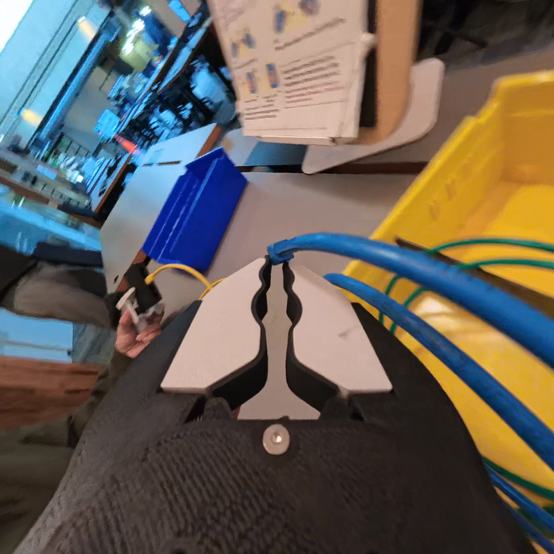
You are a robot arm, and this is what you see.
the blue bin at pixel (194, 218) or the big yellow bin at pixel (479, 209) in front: the big yellow bin
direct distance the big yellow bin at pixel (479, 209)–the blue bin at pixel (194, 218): 48.6 cm
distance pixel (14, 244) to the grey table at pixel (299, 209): 693.8 cm
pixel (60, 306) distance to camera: 114.8 cm
